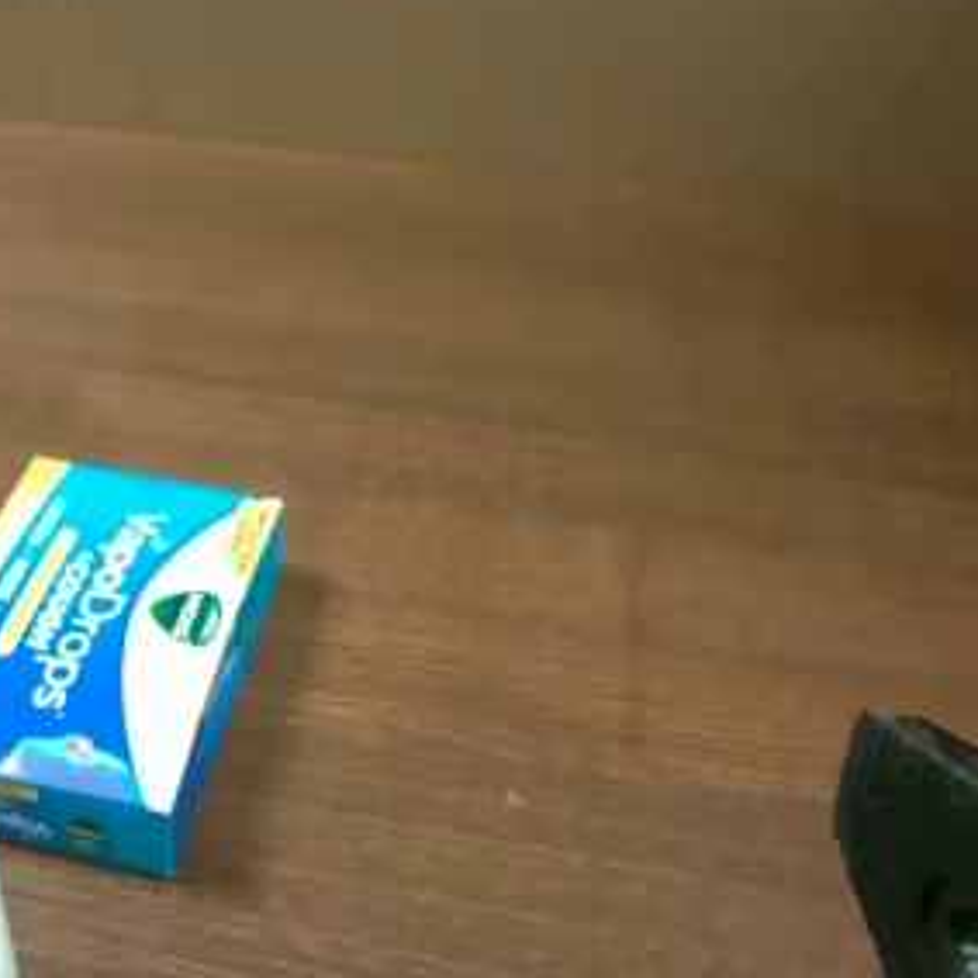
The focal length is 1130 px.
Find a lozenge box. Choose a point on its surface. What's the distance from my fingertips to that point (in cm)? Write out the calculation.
Where the fingertips would meet: pixel (328, 764), depth ≈ 9.5 cm
Lozenge box: pixel (70, 672), depth ≈ 28.1 cm
Forward = object depth - fingertip depth = 28.1 - 9.5 = 18.6 cm
Right of the fingertips ≈ -6.5 cm
Down from the fingertips ≈ 4.5 cm
Straight-line distance = √(forward² + right² + down²) = √(18.6² + (-6.5)² + 4.5²) = 20.2 cm
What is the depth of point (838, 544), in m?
0.38
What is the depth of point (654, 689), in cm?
32.5
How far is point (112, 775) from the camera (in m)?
0.26
